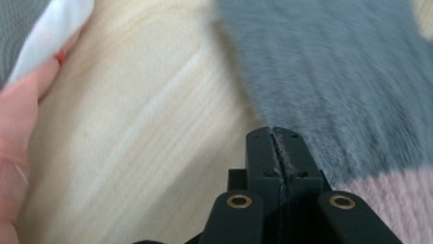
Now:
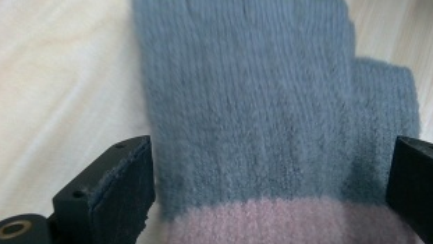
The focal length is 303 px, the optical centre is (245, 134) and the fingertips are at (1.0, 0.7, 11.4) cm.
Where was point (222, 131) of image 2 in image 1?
[338, 117]
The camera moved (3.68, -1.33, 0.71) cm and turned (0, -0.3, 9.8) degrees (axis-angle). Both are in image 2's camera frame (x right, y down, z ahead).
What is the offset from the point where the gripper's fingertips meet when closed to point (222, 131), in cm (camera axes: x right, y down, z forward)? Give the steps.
Same point in image 1: (338, 117)
Lens distortion: small
With the camera's turn undone = (338, 117) rotated by (0, 0.3, -9.8) degrees = (335, 101)
Shift in x = 335 - 222 = 113 px
Pixels from centre = 335 - 245 = 90 px
Depth = (focal length * move right - pixels from centre * move ahead) / shift = (303 * 3.68 - 90 * 0.71) / 113 = (1115.04 - 63.9) / 113 = 1051.14 / 113 = 9.3 cm
Right of the camera = (x - centre x) * depth / focal length = (222 - 245) * 9.3 / 303 = -0.7 cm
Down from the camera = (y - centre y) * depth / focal length = (131 - 134) * 9.3 / 303 = -0.1 cm
Offset = (right, down, depth) - fingertips = (-0.7, -0.1, 9.3) - (1.0, 0.7, 11.4) = (-1.7, -0.8, -2.1) cm
If I closed now, would that point be between the fingertips? maybe
